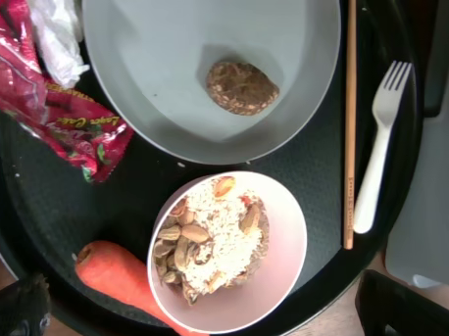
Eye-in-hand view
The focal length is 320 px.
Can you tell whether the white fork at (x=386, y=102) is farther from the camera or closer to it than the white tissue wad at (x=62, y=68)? Farther
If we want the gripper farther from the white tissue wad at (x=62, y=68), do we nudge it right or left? Right
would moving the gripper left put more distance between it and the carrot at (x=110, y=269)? No
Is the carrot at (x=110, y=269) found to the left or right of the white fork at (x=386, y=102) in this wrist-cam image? Left
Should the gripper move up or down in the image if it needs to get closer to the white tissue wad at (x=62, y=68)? Up
